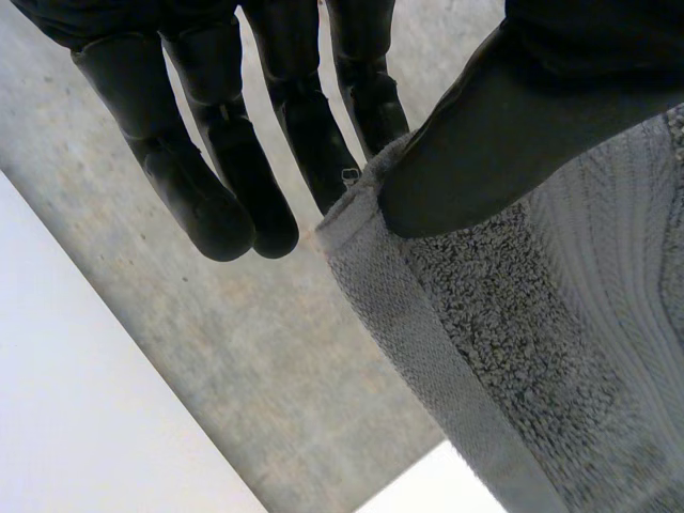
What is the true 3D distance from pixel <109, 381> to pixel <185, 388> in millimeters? 112mm
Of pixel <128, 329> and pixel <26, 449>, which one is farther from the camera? Pixel <128, 329>
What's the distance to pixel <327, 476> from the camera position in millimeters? 687mm
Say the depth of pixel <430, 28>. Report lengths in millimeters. 698mm
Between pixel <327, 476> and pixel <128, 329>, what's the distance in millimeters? 403mm
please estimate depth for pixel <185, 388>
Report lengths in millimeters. 679mm
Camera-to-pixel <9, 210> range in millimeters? 639mm
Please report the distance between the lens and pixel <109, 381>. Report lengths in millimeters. 625mm
